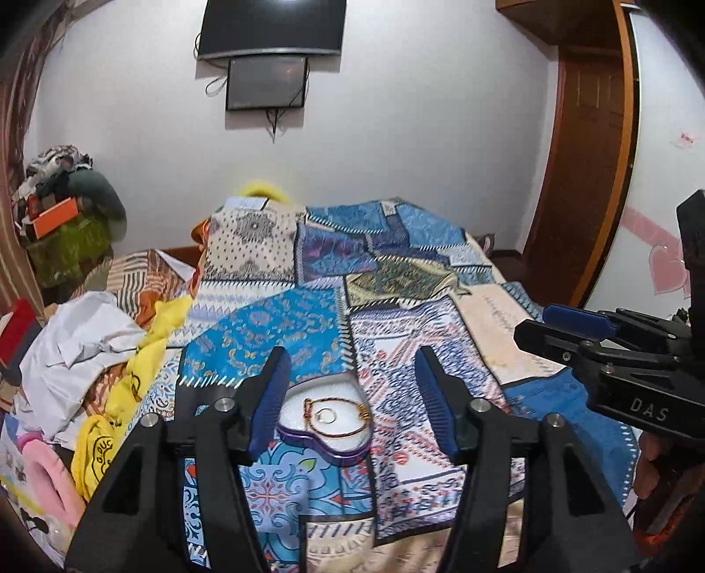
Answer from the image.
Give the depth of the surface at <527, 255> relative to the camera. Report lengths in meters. 1.972 meters
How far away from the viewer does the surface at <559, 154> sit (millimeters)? 1449 millimeters
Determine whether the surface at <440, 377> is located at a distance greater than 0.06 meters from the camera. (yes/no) Yes
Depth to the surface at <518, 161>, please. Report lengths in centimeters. 162.7 centimeters
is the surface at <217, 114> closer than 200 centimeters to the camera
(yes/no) Yes
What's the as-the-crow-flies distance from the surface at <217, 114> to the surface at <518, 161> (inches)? 80.2 inches
